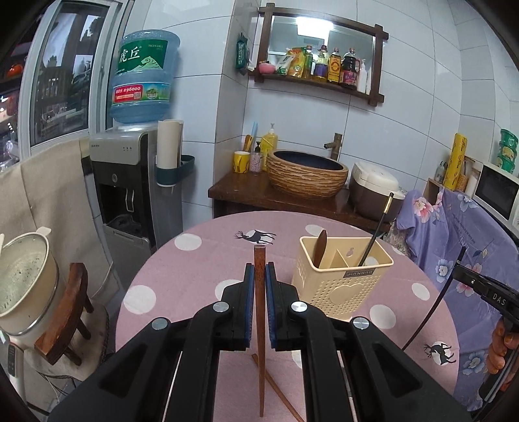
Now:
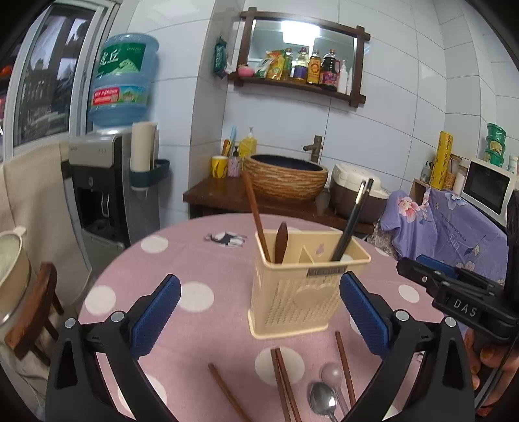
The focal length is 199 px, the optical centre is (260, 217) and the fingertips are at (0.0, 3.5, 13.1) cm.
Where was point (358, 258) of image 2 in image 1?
[384, 262]
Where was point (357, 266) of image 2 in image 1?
[382, 268]
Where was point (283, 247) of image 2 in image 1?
[322, 251]
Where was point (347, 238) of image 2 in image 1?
[374, 242]
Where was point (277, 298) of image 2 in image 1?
[317, 295]
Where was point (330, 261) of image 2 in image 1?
[361, 263]
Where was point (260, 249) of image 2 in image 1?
[307, 255]
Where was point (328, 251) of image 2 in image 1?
[357, 254]
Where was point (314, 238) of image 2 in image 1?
[345, 242]
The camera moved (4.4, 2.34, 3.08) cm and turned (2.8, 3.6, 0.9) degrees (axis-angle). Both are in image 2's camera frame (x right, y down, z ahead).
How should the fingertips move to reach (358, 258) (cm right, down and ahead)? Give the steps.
Same point in image 1: (384, 262)
Lens distortion: too large to triangulate
Estimated depth ≈ 24.2 cm
Right of the camera ≈ 13.4 cm
Down from the camera ≈ 5.5 cm
From the fingertips = (right, down, depth) − fingertips = (13.4, 5.5, 24.2) − (0.0, 3.5, 13.1) = (13.4, 2.0, 11.1) cm
If I closed now, would that point be between the fingertips? no
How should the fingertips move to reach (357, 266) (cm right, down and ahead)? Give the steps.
Same point in image 1: (382, 268)
Lens distortion: too large to triangulate
Estimated depth ≈ 21.8 cm
Right of the camera ≈ 11.9 cm
Down from the camera ≈ 6.0 cm
From the fingertips = (right, down, depth) − fingertips = (11.9, 6.0, 21.8) − (0.0, 3.5, 13.1) = (11.9, 2.5, 8.7) cm
If I closed now, would that point be between the fingertips? no
